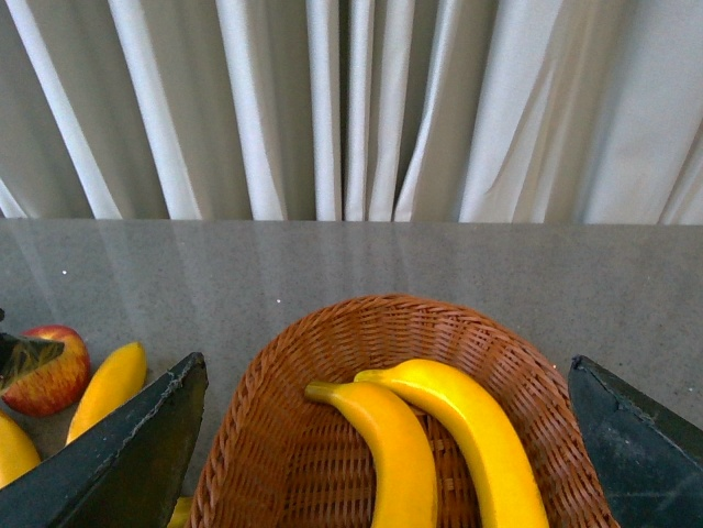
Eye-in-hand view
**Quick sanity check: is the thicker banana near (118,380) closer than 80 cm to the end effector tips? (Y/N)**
Y.

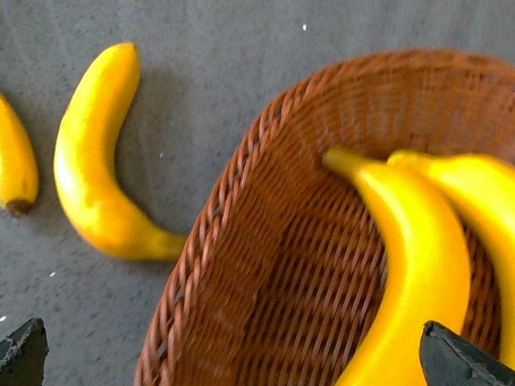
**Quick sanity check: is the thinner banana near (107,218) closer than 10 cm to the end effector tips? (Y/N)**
N.

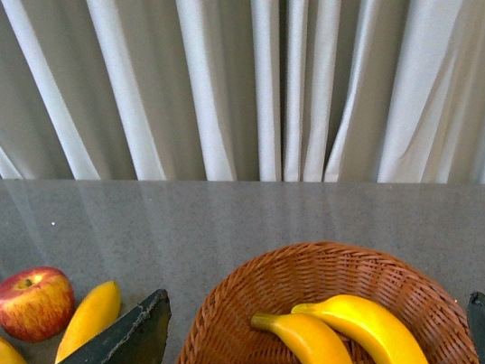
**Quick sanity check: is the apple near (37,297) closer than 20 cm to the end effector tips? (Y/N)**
N.

